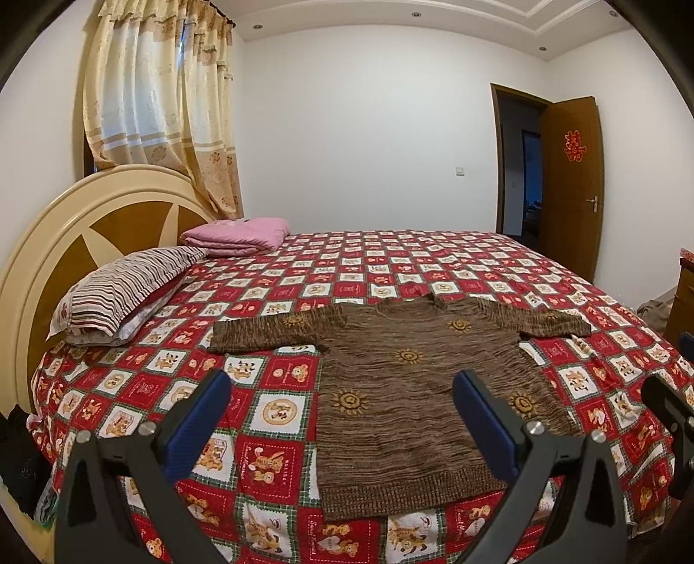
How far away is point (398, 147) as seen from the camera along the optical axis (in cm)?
201.3

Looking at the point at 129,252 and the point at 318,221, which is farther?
the point at 318,221

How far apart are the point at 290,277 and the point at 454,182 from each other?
2002 mm

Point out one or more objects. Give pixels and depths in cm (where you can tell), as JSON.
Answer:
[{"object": "striped pillow", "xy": [126, 291], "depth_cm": 49.7}, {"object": "small brown knitted sweater", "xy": [404, 391], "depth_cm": 36.4}, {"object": "folded pink blanket", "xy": [239, 237], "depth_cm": 114.6}, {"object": "red checked bear-print cover", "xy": [278, 412], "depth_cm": 34.4}, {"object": "round headboard", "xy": [87, 226]}, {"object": "open brown door", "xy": [573, 182]}]

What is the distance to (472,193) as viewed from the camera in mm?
2141

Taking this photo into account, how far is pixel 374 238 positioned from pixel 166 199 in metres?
1.090

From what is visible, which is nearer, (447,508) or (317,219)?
(447,508)

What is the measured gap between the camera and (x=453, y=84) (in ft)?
5.653

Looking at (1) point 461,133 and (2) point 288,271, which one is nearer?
(2) point 288,271

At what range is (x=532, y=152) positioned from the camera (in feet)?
10.043

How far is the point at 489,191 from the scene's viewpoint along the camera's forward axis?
2117 millimetres

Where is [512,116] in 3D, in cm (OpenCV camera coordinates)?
(281.4, -289.0, 287.3)

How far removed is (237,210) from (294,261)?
3.670 ft

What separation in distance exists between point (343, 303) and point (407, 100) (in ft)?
7.180

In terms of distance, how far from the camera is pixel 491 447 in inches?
2.71

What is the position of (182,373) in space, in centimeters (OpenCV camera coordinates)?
(-28.6, 14.3, 40.9)

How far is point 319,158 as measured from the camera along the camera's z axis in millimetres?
2046

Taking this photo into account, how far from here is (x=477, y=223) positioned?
2243 mm
